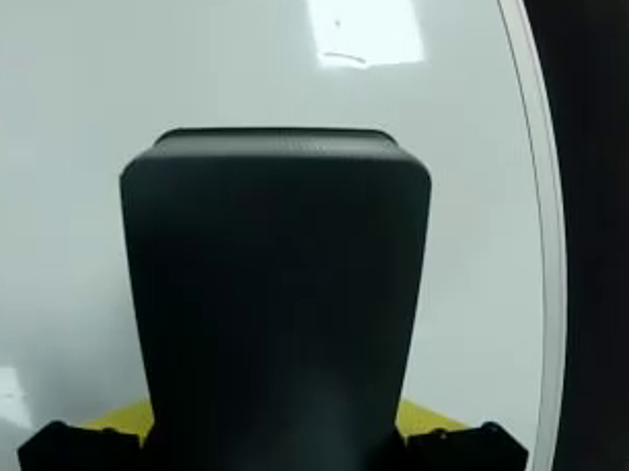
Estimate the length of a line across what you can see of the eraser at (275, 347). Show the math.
Real size ≈ 5.1 cm
Edges: (140, 347), (410, 347)
Size in pixels = 410 - 140 = 270 px
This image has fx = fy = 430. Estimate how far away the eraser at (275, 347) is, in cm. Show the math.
Distance from the camera = focal length · real size / size in pixels = 430 · 5.1 / 270 = 8.1 cm
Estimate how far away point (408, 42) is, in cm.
17.5
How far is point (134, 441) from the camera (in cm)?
8.4
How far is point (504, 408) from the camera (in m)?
0.198
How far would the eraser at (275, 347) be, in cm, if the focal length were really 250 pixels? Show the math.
Distance from the camera = focal length · real size / size in pixels = 250 · 5.1 / 270 = 4.7 cm
